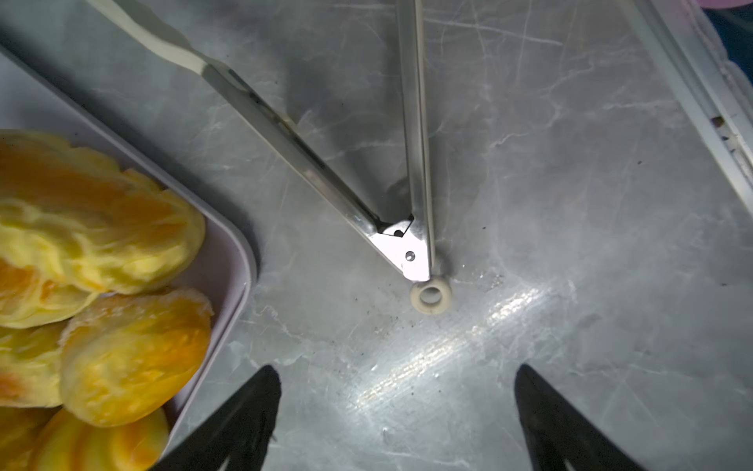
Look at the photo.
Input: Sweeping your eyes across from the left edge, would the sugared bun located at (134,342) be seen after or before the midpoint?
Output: before
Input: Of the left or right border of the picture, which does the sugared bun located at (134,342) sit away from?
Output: right
